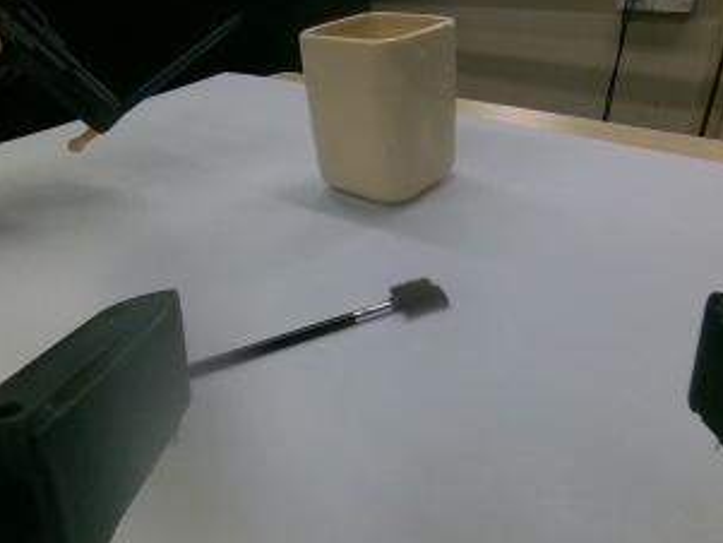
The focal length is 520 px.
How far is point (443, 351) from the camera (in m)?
0.25
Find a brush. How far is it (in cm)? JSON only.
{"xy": [419, 296], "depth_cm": 27.8}
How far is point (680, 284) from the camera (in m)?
0.27
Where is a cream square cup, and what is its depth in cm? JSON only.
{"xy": [378, 56], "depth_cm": 30.2}
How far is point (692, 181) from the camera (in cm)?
36.6
